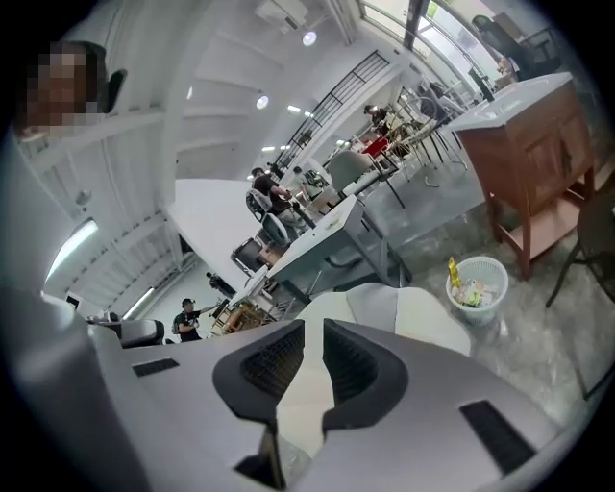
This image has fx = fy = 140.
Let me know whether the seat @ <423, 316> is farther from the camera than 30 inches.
no
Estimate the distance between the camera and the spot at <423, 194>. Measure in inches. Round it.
47 inches
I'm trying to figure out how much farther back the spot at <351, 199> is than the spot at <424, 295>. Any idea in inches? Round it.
12 inches
